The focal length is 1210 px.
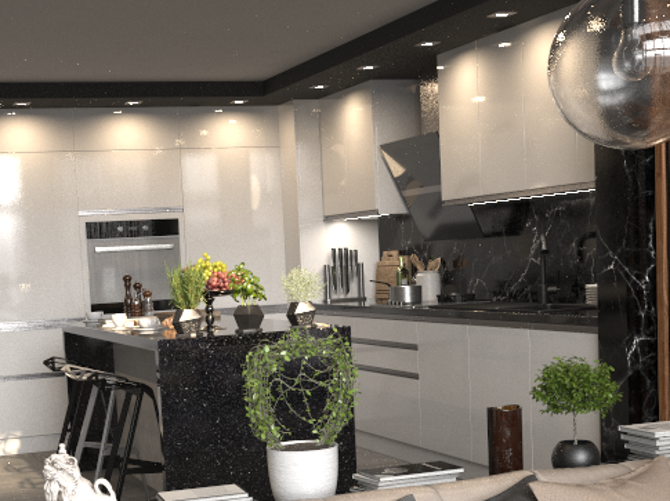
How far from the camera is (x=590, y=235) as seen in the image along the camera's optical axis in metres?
6.37

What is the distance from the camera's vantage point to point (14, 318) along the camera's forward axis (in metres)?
7.95

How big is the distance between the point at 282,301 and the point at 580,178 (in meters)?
3.41

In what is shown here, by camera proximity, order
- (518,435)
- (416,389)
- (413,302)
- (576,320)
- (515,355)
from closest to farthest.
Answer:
1. (518,435)
2. (576,320)
3. (515,355)
4. (416,389)
5. (413,302)

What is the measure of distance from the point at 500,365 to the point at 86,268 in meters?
3.30

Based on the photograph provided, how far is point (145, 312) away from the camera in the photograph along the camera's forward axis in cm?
701

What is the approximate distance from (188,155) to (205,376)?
3508 mm

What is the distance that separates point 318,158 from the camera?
8.51 meters

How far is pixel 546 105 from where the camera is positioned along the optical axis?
5.96 m

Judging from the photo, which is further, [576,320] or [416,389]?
[416,389]

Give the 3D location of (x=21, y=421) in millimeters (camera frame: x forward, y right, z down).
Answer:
(7942, -2111, 1147)

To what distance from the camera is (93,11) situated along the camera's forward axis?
18.6ft

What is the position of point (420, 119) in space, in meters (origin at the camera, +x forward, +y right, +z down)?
(7.86, 0.53, -0.82)

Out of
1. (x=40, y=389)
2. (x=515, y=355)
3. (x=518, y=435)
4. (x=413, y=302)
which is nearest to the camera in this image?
(x=518, y=435)

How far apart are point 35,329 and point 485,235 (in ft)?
10.0

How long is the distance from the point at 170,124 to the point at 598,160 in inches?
154

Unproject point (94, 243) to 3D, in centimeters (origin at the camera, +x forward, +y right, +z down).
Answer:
(817, -163, -5)

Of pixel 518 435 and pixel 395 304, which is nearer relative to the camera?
pixel 518 435

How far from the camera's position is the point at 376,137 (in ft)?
25.4

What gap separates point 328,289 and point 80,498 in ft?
17.1

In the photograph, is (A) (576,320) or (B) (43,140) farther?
(B) (43,140)

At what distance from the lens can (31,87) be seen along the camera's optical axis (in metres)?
7.59

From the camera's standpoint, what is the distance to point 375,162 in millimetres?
7731
